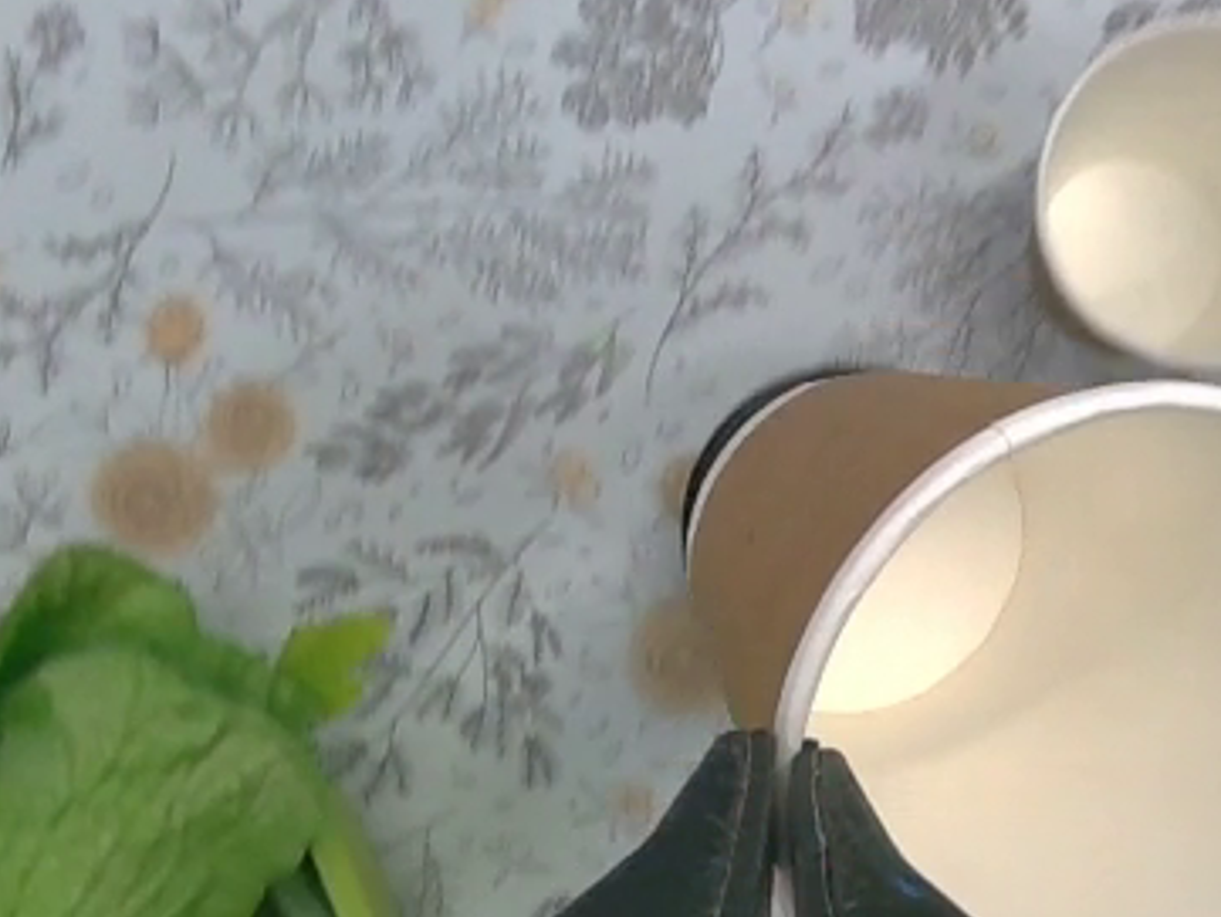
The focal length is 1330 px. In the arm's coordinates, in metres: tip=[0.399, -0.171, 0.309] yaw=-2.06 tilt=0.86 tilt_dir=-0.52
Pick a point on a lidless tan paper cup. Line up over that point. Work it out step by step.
Lidless tan paper cup: at (1094, 675)
Going straight down, the gripper lands at: (764, 649)
Offset right in the picture ≈ 0.050 m
Offset up in the picture ≈ 0.008 m
Picture right, in the arm's axes = (cos(yaw), sin(yaw)) = (cos(-2.06), sin(-2.06)) = (-0.470, -0.883)
Picture up, in the arm's axes = (-sin(yaw), cos(yaw)) = (0.883, -0.470)
Move = offset right × picture right + offset up × picture up = 0.050 × (-0.470, -0.883) + 0.008 × (0.883, -0.470) = (-0.016, -0.048) m
Goal = tip + move = (0.399, -0.171) + (-0.016, -0.048) = (0.383, -0.219) m
Length of the move = √((-0.016)² + (-0.048)²) = 0.051 m
Lined up to begin with (within 0.02 m)? 0.051 ≥ 0.02, so no
